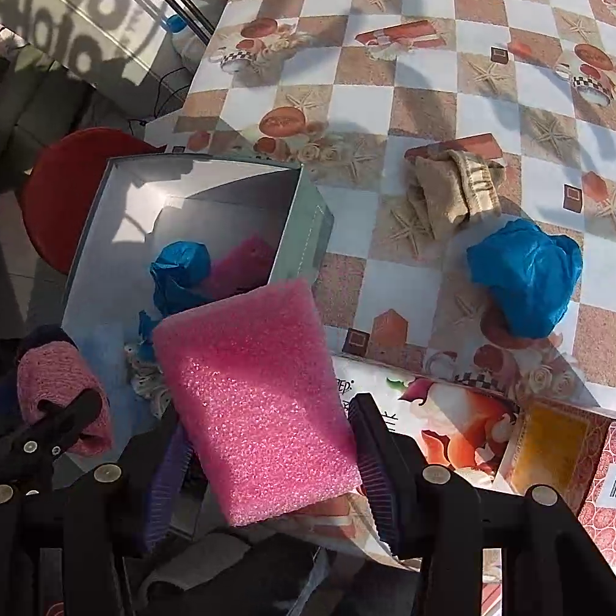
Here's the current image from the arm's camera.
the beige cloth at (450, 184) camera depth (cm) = 26.1
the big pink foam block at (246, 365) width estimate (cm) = 4.5
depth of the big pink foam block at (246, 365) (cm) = 10.0
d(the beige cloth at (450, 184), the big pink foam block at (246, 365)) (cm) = 24.4
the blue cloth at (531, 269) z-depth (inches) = 8.6
